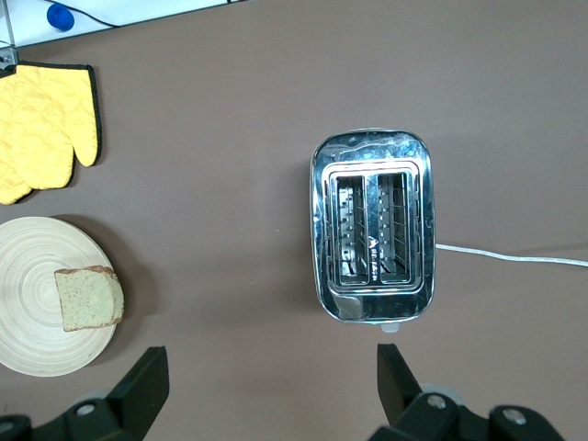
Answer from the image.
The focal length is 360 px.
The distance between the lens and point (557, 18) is 57.6 cm.
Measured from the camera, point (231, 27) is 62.4 cm away.
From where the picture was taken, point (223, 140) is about 64.0 cm away.
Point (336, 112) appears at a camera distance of 61.9 cm.
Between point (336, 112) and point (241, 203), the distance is 23.3 cm.
